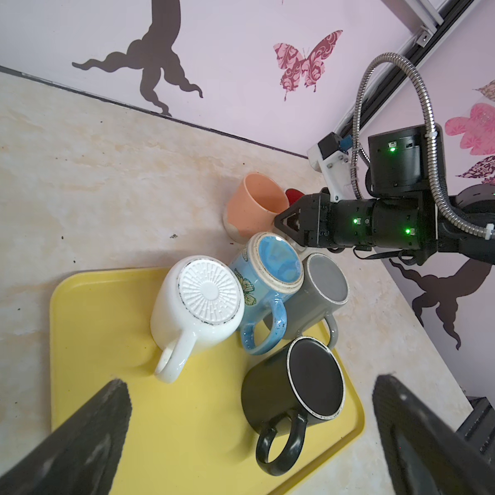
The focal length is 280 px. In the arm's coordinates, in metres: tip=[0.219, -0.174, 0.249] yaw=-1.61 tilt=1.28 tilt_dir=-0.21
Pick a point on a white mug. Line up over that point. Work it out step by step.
White mug: at (197, 314)
Going straight down, the gripper lands at: (115, 478)
Offset right in the picture ≈ 0.027 m
Offset up in the picture ≈ 0.113 m
Picture right, in the arm's axes = (cos(yaw), sin(yaw)) = (cos(-1.61), sin(-1.61)) = (-0.039, -0.999)
Picture up, in the arm's axes = (-sin(yaw), cos(yaw)) = (0.999, -0.039)
Move = offset right × picture right + offset up × picture up = 0.027 × (-0.039, -0.999) + 0.113 × (0.999, -0.039) = (0.112, -0.031) m
New position = tip + move = (0.219, -0.174) + (0.112, -0.031) = (0.331, -0.205) m
Length of the move = √(0.112² + (-0.031)²) = 0.116 m
Lined up already (within 0.02 m)? 0.116 ≥ 0.02, so no
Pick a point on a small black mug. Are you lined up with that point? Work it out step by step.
Small black mug: at (294, 386)
Going straight down, the gripper lands at: (115, 478)
Offset right in the picture ≈ 0.134 m
Offset up in the picture ≈ 0.063 m
Picture right, in the arm's axes = (cos(yaw), sin(yaw)) = (cos(-1.61), sin(-1.61)) = (-0.039, -0.999)
Picture up, in the arm's axes = (-sin(yaw), cos(yaw)) = (0.999, -0.039)
Move = offset right × picture right + offset up × picture up = 0.134 × (-0.039, -0.999) + 0.063 × (0.999, -0.039) = (0.058, -0.136) m
New position = tip + move = (0.219, -0.174) + (0.058, -0.136) = (0.277, -0.310) m
Length of the move = √(0.058² + (-0.136)²) = 0.148 m
Lined up (within 0.02 m)? 0.148 ≥ 0.02, so no
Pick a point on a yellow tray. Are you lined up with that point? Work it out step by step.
Yellow tray: at (192, 438)
Going straight down, the gripper lands at: (115, 478)
Offset right in the picture ≈ 0.067 m
Offset up in the picture ≈ 0.033 m
Picture right, in the arm's axes = (cos(yaw), sin(yaw)) = (cos(-1.61), sin(-1.61)) = (-0.039, -0.999)
Picture up, in the arm's axes = (-sin(yaw), cos(yaw)) = (0.999, -0.039)
Move = offset right × picture right + offset up × picture up = 0.067 × (-0.039, -0.999) + 0.033 × (0.999, -0.039) = (0.030, -0.068) m
New position = tip + move = (0.219, -0.174) + (0.030, -0.068) = (0.249, -0.242) m
Length of the move = √(0.030² + (-0.068)²) = 0.074 m
Lined up (within 0.02 m)? 0.074 ≥ 0.02, so no
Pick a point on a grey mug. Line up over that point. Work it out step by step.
Grey mug: at (322, 295)
Going straight down, the gripper lands at: (115, 478)
Offset right in the picture ≈ 0.178 m
Offset up in the picture ≈ 0.167 m
Picture right, in the arm's axes = (cos(yaw), sin(yaw)) = (cos(-1.61), sin(-1.61)) = (-0.039, -0.999)
Picture up, in the arm's axes = (-sin(yaw), cos(yaw)) = (0.999, -0.039)
Move = offset right × picture right + offset up × picture up = 0.178 × (-0.039, -0.999) + 0.167 × (0.999, -0.039) = (0.160, -0.184) m
New position = tip + move = (0.219, -0.174) + (0.160, -0.184) = (0.379, -0.358) m
Length of the move = √(0.160² + (-0.184)²) = 0.244 m
Lined up already (within 0.02 m)? 0.244 ≥ 0.02, so no
